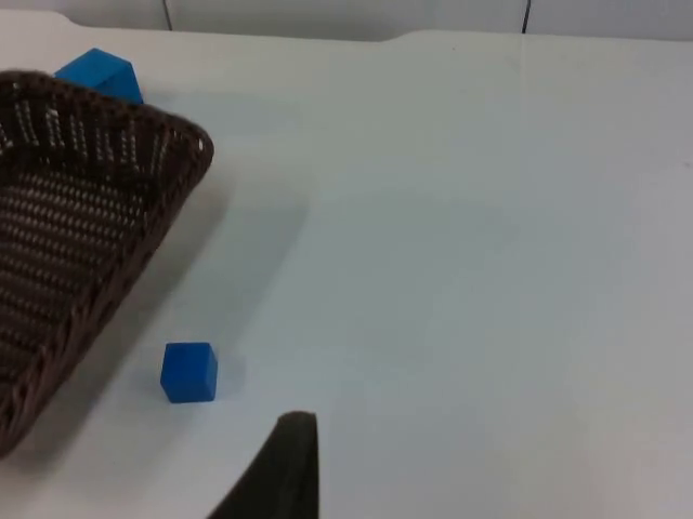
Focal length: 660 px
would the small blue block at (x=188, y=370) be more than 8.3 centimetres across
(yes/no) Answer: no
Out of the small blue block at (x=188, y=370) and the basket at (x=100, y=170), which one is the farther away? Answer: the basket
Based on this photo, what's the distance between the small blue block at (x=188, y=370) and the basket at (x=100, y=170)? Answer: 23.8 centimetres
